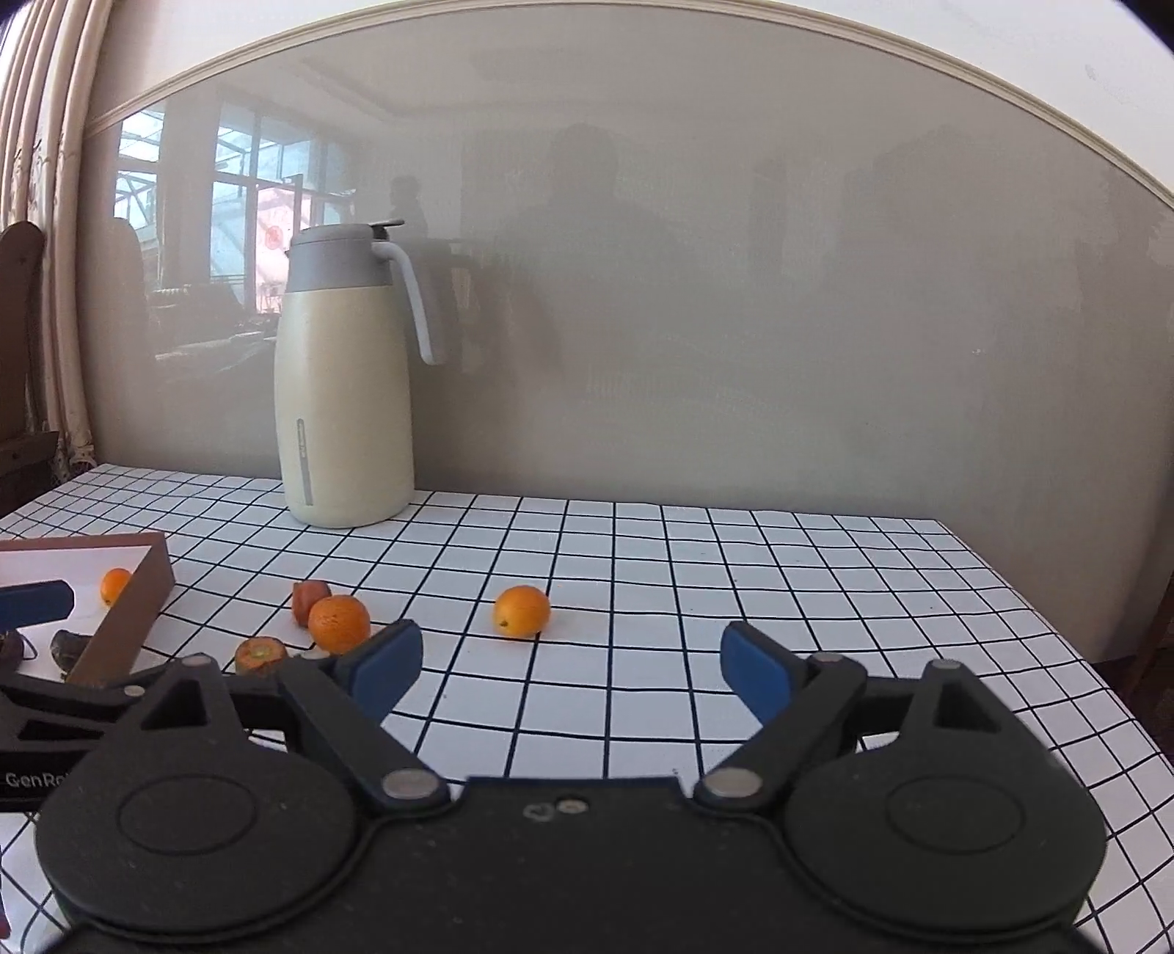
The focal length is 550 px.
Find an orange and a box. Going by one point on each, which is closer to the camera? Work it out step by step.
Orange: pixel (523, 607), depth ≈ 32.9 cm
Box: pixel (119, 650), depth ≈ 24.5 cm
Compare the depths: 24.5 < 32.9
Closer to the camera: box
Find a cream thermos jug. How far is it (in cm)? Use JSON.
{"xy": [340, 362], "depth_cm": 42.2}
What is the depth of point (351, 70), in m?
0.437
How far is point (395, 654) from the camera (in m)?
0.113
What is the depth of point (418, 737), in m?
0.253
